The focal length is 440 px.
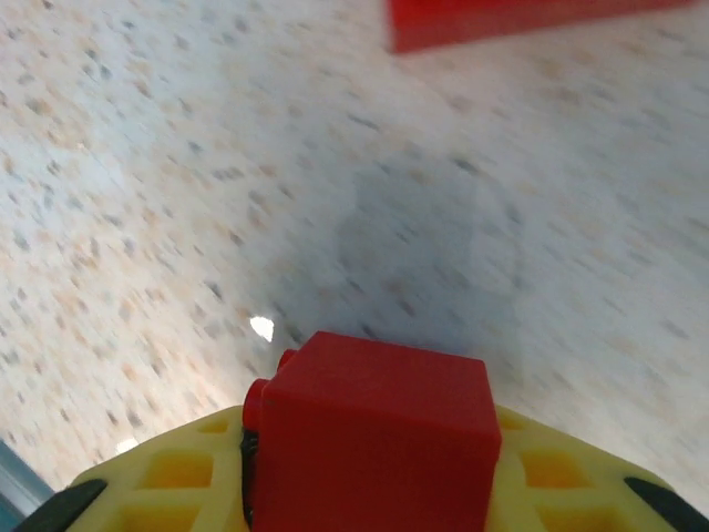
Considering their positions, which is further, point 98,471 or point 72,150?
point 72,150

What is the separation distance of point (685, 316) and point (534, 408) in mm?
39

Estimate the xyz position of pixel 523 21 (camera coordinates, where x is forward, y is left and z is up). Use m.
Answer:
(0.088, -0.034, 0.051)

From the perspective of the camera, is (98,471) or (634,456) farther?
(634,456)

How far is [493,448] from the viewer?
0.066 meters

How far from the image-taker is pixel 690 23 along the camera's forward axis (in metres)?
0.087

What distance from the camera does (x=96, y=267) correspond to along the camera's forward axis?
0.366 feet

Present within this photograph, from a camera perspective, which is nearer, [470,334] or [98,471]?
[98,471]

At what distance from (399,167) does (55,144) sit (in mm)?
86

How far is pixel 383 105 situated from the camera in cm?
9.7

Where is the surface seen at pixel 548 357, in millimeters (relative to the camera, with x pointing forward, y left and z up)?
(101, -45, -20)

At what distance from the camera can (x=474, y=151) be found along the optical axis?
0.315ft

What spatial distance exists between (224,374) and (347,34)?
8.7cm

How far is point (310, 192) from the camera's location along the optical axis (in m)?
0.102

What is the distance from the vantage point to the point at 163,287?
11.0 cm

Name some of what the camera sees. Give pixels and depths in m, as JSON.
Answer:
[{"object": "red brick", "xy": [377, 433], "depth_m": 0.067}]

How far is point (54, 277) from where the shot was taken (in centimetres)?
11.4

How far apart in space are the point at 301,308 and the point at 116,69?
0.238ft
